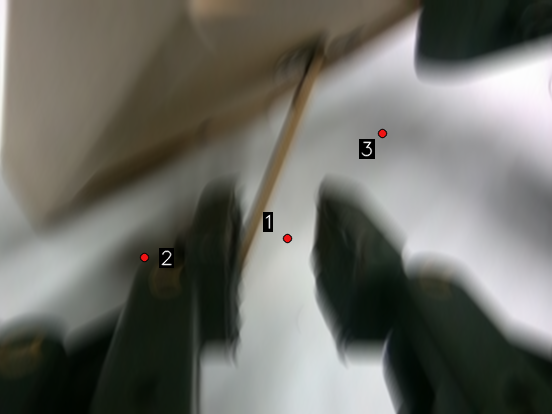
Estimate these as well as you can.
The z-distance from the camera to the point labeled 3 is 0.224 m.
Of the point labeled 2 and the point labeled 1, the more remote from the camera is the point labeled 1.
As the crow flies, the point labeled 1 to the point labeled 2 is 0.059 m.
